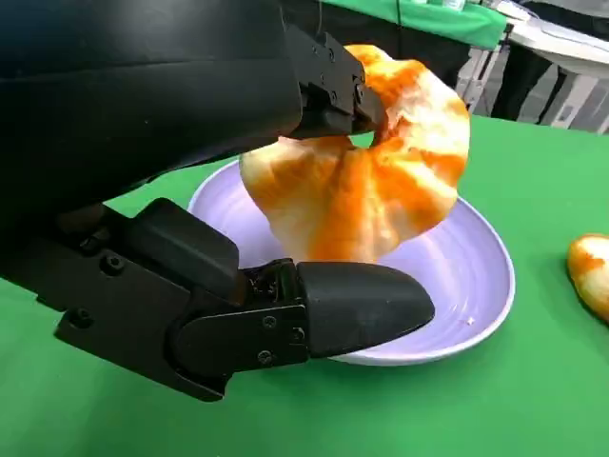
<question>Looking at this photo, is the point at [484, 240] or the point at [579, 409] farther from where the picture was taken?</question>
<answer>the point at [484, 240]</answer>
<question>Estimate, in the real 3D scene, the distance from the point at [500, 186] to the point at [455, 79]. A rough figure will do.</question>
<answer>68 cm</answer>
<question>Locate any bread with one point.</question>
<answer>[366, 186]</answer>
